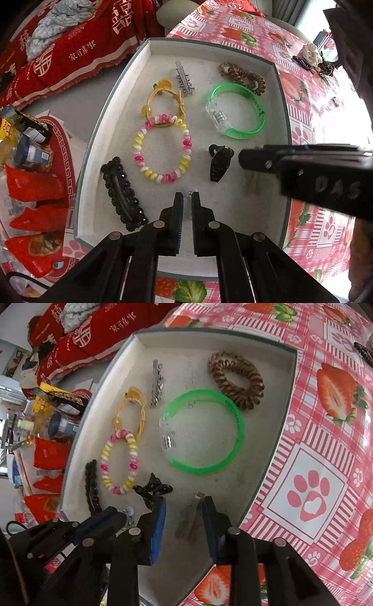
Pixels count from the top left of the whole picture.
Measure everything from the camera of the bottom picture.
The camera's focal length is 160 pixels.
Question: Work out how far the slim brownish clip located at (187, 523) is from the camera's viewpoint. Measure in cm. Digits only.
Answer: 13.6

Question: From point (104, 500), how far is the slim brownish clip located at (187, 523) (cm)? Digits only.
Answer: 11.4

Question: How much farther from the camera is point (227, 391) than point (215, 523) (cm)? Digits only.
Answer: 4.5

Question: Range to point (101, 353) (cm)? Digits only.
Answer: 91.8

Question: What is the direct line distance between point (227, 391) and point (152, 337) (cm)? Digits only.
Answer: 13.6

